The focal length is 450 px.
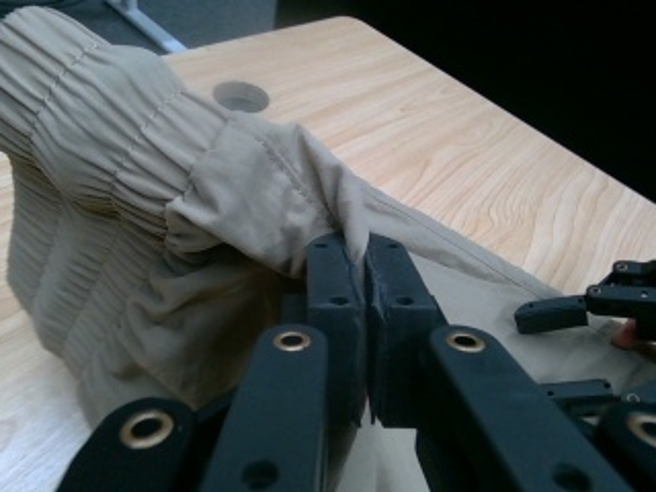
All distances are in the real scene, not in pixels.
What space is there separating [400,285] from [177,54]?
403 millimetres

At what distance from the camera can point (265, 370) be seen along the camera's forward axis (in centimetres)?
6.4

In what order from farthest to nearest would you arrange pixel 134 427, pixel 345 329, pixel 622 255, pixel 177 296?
pixel 622 255
pixel 177 296
pixel 345 329
pixel 134 427

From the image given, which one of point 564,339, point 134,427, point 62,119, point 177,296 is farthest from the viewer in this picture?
point 564,339

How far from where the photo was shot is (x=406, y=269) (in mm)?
96

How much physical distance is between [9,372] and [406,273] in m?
0.20

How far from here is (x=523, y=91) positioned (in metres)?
0.88

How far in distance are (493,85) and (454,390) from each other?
0.99 meters

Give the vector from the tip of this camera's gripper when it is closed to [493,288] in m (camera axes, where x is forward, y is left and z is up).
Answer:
(0.193, -0.107, -0.021)

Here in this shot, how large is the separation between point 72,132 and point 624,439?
0.389 ft

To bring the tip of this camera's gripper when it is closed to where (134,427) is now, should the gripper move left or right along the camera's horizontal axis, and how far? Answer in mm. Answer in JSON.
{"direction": "left", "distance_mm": 30}

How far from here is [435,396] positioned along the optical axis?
7.1 centimetres

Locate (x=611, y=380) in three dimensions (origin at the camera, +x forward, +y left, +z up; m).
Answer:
(0.277, -0.172, -0.082)

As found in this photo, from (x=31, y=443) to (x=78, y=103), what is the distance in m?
0.16

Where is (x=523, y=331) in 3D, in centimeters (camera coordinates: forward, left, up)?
(28.3, -12.2, -5.3)

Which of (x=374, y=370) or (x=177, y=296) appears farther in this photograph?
(x=177, y=296)

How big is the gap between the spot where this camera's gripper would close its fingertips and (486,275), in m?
0.22

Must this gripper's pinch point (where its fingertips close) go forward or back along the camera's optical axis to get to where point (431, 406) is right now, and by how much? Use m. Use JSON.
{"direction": "back", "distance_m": 0.039}

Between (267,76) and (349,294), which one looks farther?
(267,76)

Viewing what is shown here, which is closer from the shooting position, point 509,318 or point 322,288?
point 322,288

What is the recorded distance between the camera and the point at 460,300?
0.969 ft

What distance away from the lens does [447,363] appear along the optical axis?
6.7 centimetres

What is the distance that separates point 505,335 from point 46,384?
25.6 cm

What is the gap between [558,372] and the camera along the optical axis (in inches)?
10.79

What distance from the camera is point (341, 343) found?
0.264 feet

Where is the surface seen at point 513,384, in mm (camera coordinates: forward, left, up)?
(62, -25, -19)

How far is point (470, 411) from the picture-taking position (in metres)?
0.06
